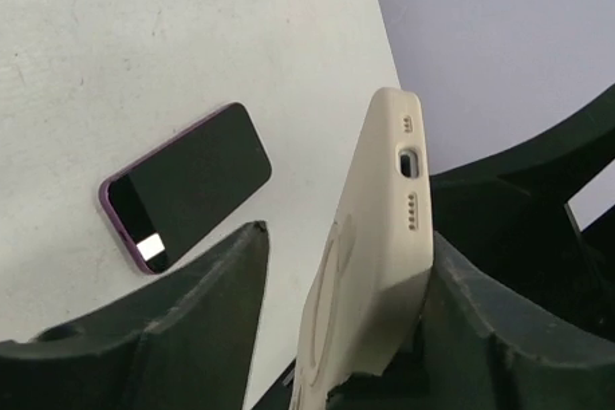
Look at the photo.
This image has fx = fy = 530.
Since the cream phone case at (365, 299) won't move, the purple phone must go to the right in the image to meet it.
Pushing the purple phone to the cream phone case at (365, 299) moves it, in depth from the camera, closer
the on-screen vertical direction for getting the purple phone to the cream phone case at (365, 299) is down
